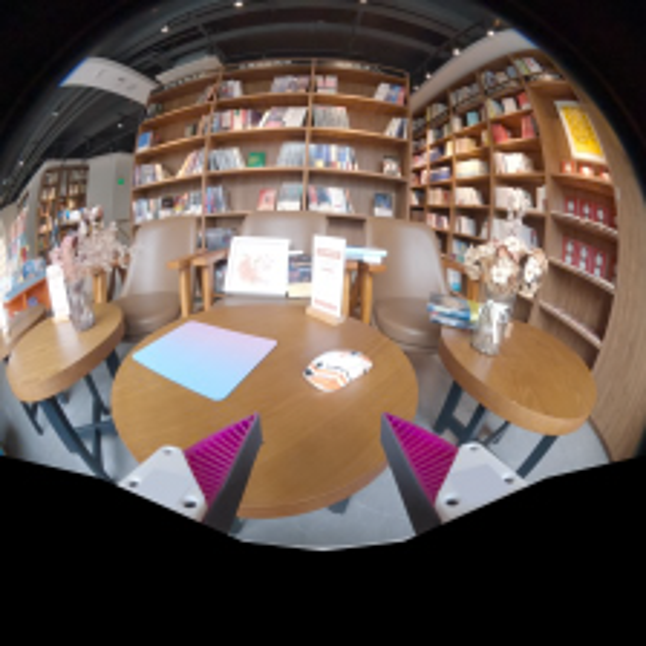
[request] How do pixel (263, 116) and pixel (206, 338) compare, which is closer to the camera? Use a full sentence.
[reply] Of pixel (263, 116) and pixel (206, 338), the one in front from the camera's view is pixel (206, 338).
[request] Pixel (188, 324) is less than 55 inches from camera, true? Reply YES or NO.
[reply] YES
[request] 24 inches — is pixel (310, 390) closer than that to the camera? Reply YES or NO.
[reply] YES
[request] What depth would a depth sensor at the camera report for pixel (284, 503)? Tell me briefly.
[reply] Pixel (284, 503) has a depth from the camera of 8.2 inches.
[request] What is the distance between the camera and pixel (214, 148)? Use a full sentence.
[reply] The distance from the camera to pixel (214, 148) comes out to 66.3 inches.
